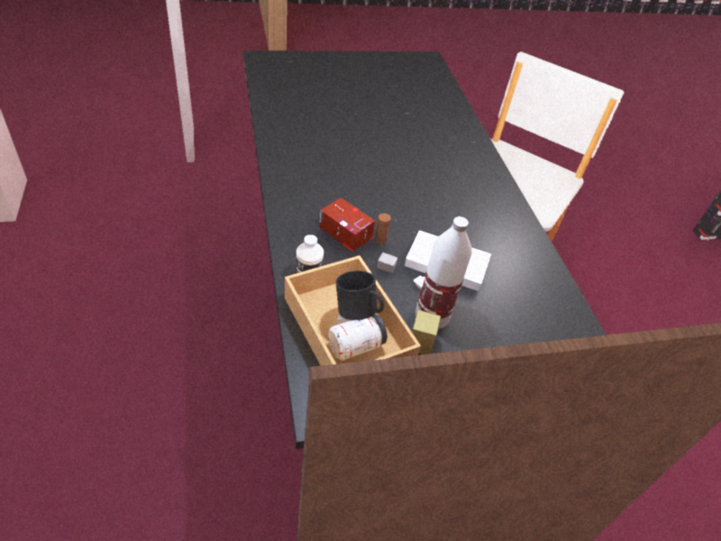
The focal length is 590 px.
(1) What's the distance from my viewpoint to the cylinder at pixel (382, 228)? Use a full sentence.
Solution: Relative to the camera, the cylinder at pixel (382, 228) sits at a depth of 159 centimetres.
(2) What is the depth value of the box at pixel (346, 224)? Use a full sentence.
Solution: From the viewpoint of this photo, the box at pixel (346, 224) is 158 centimetres away.
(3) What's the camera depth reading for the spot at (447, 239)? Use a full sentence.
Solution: From the viewpoint of this photo, the spot at (447, 239) is 127 centimetres away.
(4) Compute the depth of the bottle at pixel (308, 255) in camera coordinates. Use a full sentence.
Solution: Looking through the camera, the bottle at pixel (308, 255) is about 143 centimetres away.
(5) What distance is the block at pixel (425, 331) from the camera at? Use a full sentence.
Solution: Judging by eye, the block at pixel (425, 331) is 133 centimetres from the camera.
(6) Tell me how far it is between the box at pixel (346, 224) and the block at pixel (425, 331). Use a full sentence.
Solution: Measured in 3D, the distance from the box at pixel (346, 224) to the block at pixel (425, 331) is 40 centimetres.
